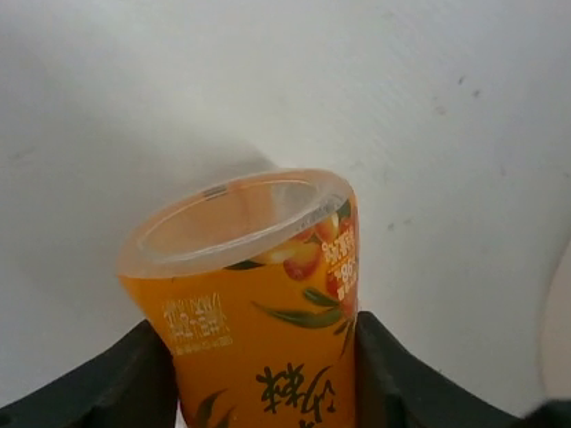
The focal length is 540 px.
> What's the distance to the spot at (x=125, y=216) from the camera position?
The spot at (x=125, y=216) has a depth from the camera of 7.1 inches.
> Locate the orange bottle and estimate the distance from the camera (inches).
(x=270, y=379), 4.4 inches
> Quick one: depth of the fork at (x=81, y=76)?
I don't see any fork in this image.
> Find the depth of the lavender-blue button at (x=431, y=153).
This image doesn't seem to have a lavender-blue button in it.
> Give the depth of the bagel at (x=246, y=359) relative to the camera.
I can't see the bagel here.
